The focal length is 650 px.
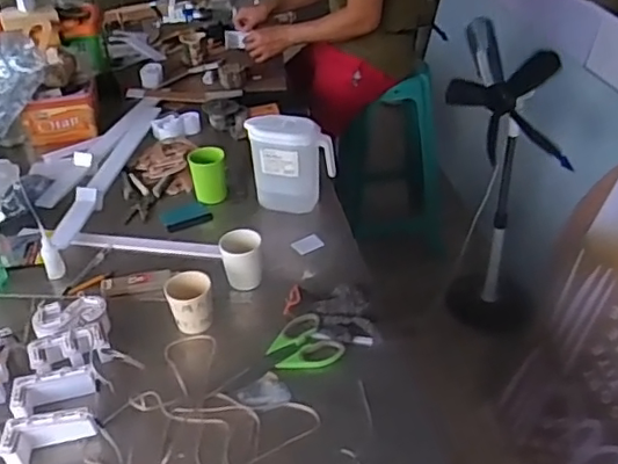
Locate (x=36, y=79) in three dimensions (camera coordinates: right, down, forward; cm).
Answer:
(-66.4, -37.3, 162.3)

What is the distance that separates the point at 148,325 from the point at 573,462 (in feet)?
3.375

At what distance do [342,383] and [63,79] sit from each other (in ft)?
3.802

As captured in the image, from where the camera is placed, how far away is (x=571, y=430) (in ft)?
5.079

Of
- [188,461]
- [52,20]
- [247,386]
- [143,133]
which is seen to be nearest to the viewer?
[188,461]

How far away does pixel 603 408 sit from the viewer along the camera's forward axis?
1.468 m

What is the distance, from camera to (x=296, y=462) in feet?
2.908

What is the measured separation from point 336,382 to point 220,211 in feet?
1.766

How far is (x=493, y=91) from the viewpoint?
6.013 feet

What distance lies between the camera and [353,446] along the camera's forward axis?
2.963 ft

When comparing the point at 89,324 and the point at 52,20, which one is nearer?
the point at 89,324

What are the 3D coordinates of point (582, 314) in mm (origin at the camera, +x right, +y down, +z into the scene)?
(682, 207, 1587)

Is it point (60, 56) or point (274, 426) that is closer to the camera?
point (274, 426)

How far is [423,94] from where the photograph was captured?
86.58 inches

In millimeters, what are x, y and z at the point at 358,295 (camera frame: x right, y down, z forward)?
(88, 111, 1139)

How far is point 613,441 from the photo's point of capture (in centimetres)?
141.1

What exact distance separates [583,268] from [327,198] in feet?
2.312

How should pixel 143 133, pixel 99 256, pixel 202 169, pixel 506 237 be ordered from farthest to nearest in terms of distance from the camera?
pixel 506 237 > pixel 143 133 > pixel 202 169 > pixel 99 256

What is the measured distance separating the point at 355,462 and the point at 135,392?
352 mm

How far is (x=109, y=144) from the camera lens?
1.623m

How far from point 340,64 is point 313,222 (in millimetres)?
906

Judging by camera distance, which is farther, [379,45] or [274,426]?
[379,45]

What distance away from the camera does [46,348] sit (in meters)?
1.033
